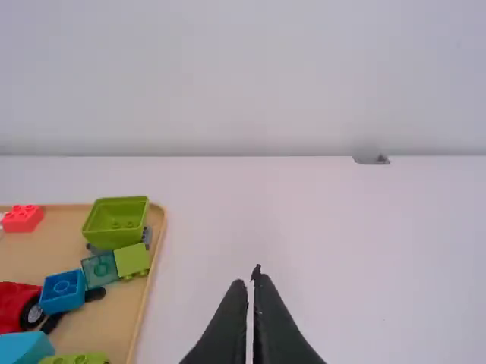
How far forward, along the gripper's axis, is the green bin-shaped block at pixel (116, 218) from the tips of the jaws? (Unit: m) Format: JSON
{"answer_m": 0.242}

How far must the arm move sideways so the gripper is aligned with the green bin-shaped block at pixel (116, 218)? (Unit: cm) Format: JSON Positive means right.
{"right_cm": -16.6}

